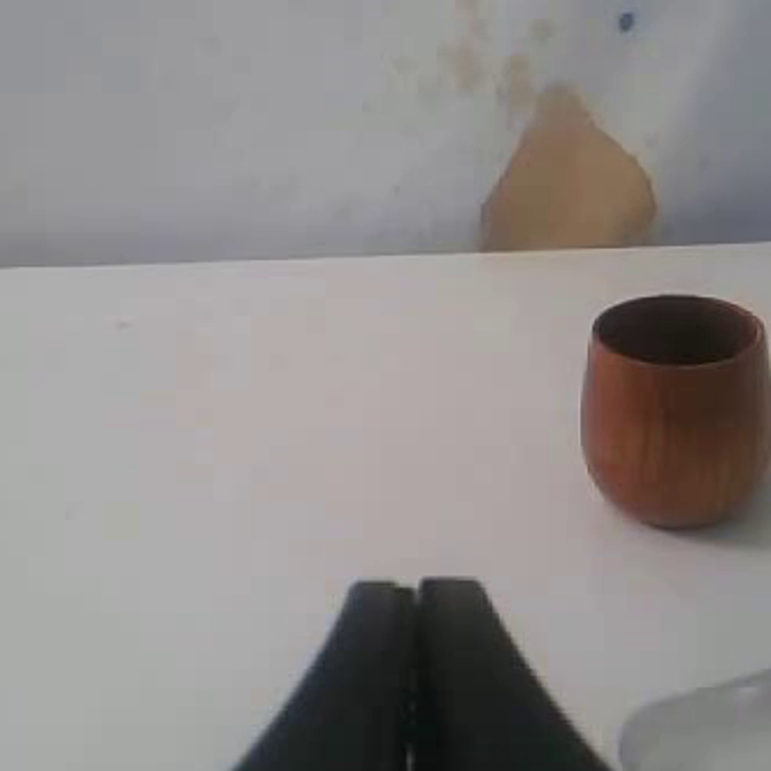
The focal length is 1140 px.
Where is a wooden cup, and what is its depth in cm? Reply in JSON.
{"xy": [674, 402], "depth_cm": 41.8}
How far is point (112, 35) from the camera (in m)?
0.733
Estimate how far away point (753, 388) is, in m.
0.424
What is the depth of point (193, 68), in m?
0.739
